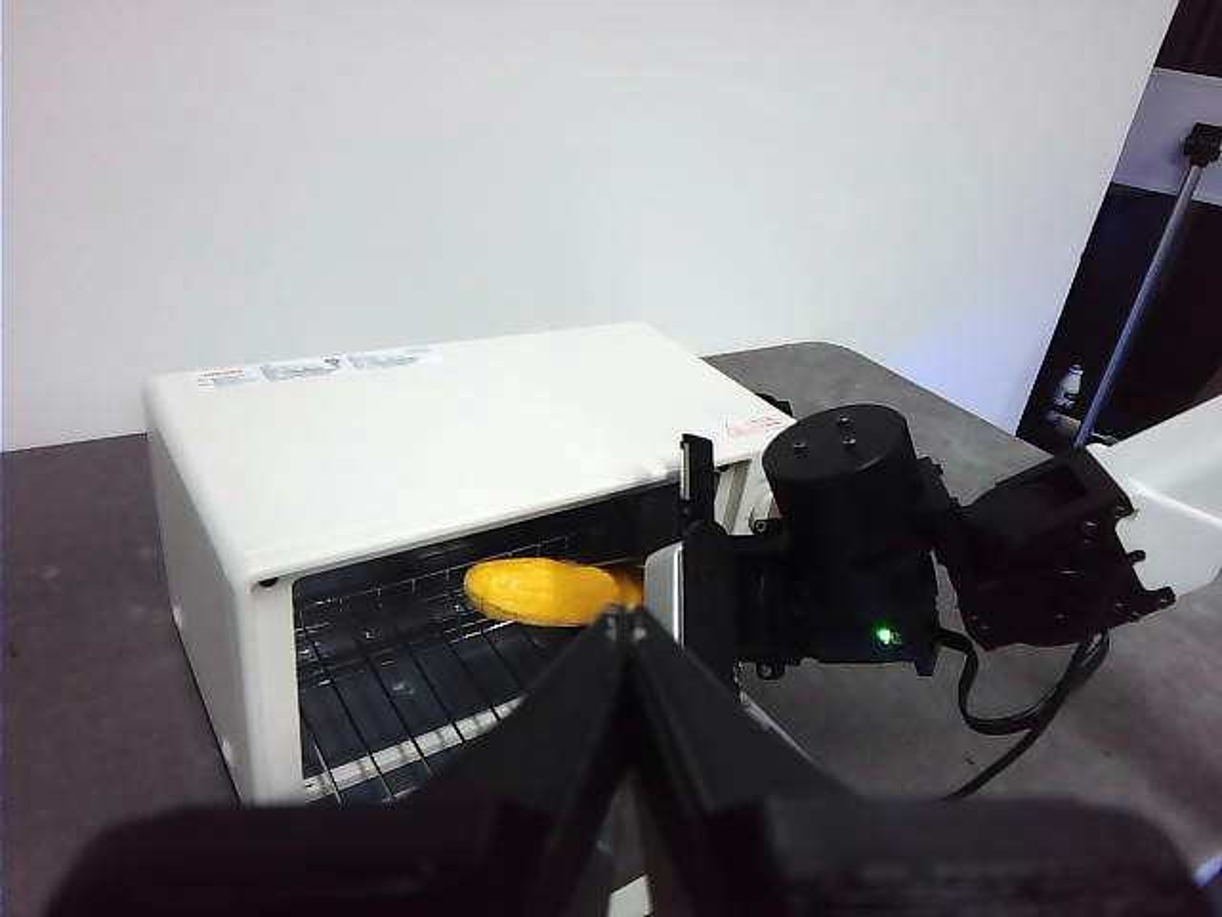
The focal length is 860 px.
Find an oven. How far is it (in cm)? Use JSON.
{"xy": [461, 430], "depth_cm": 48.8}
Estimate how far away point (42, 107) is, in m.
0.641
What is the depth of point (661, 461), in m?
0.494
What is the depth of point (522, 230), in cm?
89.7
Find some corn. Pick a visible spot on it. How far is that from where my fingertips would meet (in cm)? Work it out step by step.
Where the fingertips would meet: pixel (632, 668), depth ≈ 12.3 cm
Corn: pixel (545, 591), depth ≈ 45.7 cm
Forward = object depth − fingertip depth = 45.7 − 12.3 = 33.4 cm
Right of the fingertips ≈ -4.3 cm
Down from the fingertips ≈ 4.0 cm
Distance = √(forward² + right² + down²) = √(33.4² + (-4.3)² + 4.0²) = 33.9 cm
